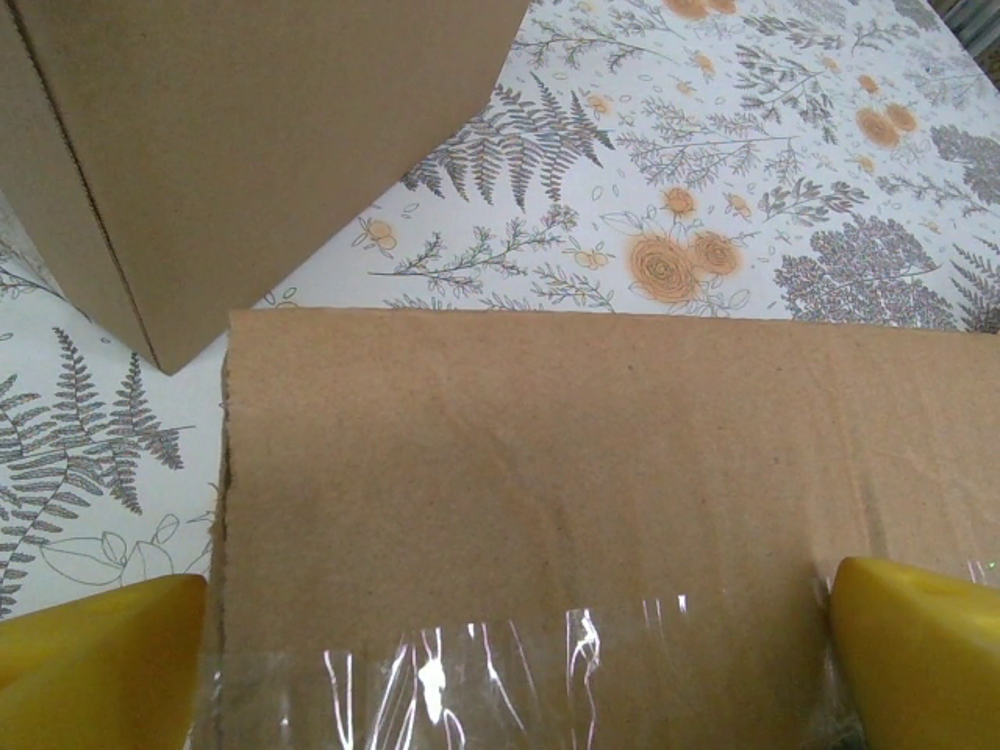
(1) Left or right of the claw is the brown cardboard box located at (189,144)?
Solution: Left
(2) Would a 5.9 cm advance of the TCP along its approach vector fall short of the brown cardboard box located at (189,144)?
Solution: Yes
(3) how far is the brown cardboard box located at (189,144) off the gripper line vertically in the hand cam
Solution: Up by 5.8 cm
